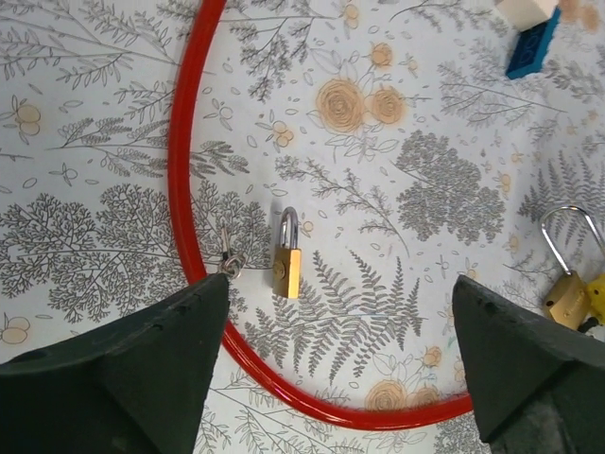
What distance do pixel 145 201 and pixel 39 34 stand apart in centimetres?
10.4

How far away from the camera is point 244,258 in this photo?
280mm

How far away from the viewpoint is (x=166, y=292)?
0.263 m

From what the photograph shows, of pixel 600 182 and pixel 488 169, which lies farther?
pixel 600 182

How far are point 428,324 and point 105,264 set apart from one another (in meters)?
0.246

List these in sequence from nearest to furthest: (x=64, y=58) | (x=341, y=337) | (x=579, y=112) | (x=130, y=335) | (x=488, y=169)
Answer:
1. (x=130, y=335)
2. (x=64, y=58)
3. (x=341, y=337)
4. (x=488, y=169)
5. (x=579, y=112)

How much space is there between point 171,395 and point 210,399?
0.186m

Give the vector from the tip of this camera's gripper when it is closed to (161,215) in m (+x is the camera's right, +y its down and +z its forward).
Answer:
(-0.099, -0.028, 0.112)

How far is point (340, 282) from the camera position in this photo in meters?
0.306

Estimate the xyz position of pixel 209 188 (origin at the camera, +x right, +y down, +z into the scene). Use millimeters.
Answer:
(-59, -25, 270)

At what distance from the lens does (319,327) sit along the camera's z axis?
0.300 metres

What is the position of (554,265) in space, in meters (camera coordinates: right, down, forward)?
(0.259, 0.040, 0.392)

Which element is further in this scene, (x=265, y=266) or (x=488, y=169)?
(x=488, y=169)

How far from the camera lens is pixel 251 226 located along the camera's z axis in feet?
0.922

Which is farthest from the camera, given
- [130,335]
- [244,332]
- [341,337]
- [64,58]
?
[341,337]

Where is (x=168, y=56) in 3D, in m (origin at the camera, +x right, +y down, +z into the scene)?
(-0.082, -0.105, 0.260)

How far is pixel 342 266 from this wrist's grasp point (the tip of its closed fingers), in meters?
0.159

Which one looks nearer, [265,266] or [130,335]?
[130,335]

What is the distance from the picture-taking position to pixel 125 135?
0.253m

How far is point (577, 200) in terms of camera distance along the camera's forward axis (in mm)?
402

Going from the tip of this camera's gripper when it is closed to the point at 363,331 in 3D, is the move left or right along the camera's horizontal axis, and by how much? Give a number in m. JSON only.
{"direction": "right", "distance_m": 0.035}

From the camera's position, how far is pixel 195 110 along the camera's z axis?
0.873 ft

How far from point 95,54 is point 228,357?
20.1 centimetres

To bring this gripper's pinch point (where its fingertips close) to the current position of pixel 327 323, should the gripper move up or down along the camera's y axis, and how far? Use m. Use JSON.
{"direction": "down", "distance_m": 0.051}

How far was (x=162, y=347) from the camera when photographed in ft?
0.327

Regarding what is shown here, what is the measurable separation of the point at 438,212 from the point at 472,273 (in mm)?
68

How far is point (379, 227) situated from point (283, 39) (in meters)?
0.153
